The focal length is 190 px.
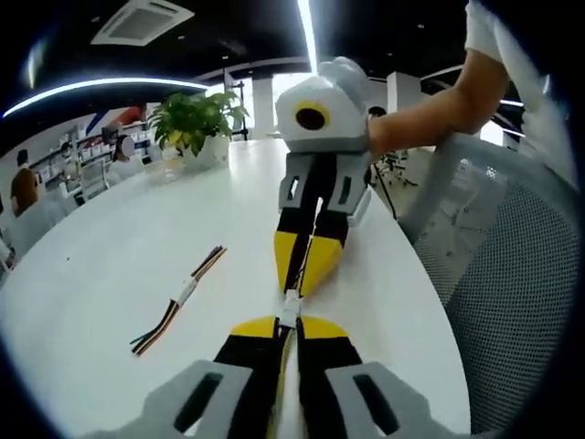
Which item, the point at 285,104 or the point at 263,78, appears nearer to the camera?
the point at 285,104

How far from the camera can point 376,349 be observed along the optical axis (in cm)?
11.2

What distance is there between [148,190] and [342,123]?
62.5 cm

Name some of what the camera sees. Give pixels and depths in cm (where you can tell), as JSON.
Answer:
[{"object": "white joint", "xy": [188, 288], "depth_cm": 16.2}, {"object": "potted plant", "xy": [195, 124], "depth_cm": 52.5}, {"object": "grey mesh chair", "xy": [511, 274]}, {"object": "table", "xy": [109, 246]}, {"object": "small white JST connector", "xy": [291, 309], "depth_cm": 12.9}]

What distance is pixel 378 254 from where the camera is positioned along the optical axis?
0.21 meters

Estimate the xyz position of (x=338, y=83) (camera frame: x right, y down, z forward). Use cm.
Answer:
(3.8, -11.3, 11.7)

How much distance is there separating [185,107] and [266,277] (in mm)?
643

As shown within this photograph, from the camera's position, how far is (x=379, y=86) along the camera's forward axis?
3.93 metres

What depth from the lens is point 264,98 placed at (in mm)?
4706

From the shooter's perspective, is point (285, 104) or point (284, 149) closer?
point (285, 104)

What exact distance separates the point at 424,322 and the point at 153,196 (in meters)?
0.62

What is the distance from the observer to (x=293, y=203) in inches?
6.47

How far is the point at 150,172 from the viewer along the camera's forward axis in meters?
0.55

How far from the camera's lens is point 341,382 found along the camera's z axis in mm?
46

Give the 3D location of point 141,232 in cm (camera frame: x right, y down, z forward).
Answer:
(-26.5, 0.9, 26.8)

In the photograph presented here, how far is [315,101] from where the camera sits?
12.1 cm

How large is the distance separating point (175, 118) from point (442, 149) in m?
0.72

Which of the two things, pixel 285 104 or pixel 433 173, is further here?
pixel 433 173
